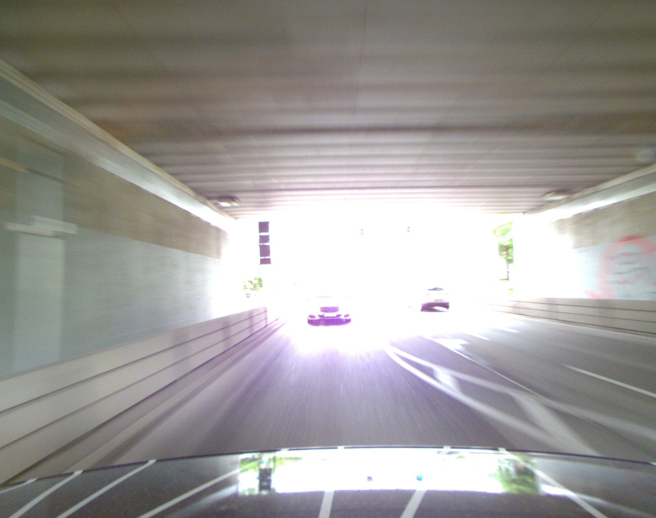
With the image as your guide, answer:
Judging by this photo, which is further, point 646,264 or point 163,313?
point 646,264

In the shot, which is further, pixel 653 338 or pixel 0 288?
pixel 653 338

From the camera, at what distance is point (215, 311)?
41.3 ft

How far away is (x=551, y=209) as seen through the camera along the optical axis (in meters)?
14.0

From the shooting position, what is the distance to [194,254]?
11.1m

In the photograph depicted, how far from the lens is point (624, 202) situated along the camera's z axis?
10.2 m

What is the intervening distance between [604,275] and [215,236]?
14.8 meters

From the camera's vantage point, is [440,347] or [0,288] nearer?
[0,288]

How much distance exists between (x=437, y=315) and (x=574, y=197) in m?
7.64

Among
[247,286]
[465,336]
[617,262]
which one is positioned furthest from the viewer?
[247,286]

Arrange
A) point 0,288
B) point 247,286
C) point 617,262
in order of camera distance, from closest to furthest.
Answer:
point 0,288
point 617,262
point 247,286

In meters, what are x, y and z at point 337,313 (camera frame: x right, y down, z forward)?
(0.36, 2.25, 12.58)

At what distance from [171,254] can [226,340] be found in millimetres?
4072

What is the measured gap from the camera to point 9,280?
4.83 meters

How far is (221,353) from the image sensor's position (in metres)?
6.68

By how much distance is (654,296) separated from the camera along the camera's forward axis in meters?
9.07

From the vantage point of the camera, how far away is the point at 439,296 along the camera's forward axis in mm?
15354

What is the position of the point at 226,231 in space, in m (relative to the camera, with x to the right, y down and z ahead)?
(-4.56, -1.17, 14.56)

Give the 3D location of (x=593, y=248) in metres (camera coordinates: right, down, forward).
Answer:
(9.95, -0.35, 11.45)

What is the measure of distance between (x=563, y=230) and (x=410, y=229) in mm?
10774

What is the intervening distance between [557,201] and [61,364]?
637 inches

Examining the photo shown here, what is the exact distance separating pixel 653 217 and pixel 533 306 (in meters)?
4.22

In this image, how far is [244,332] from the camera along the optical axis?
8.27 metres
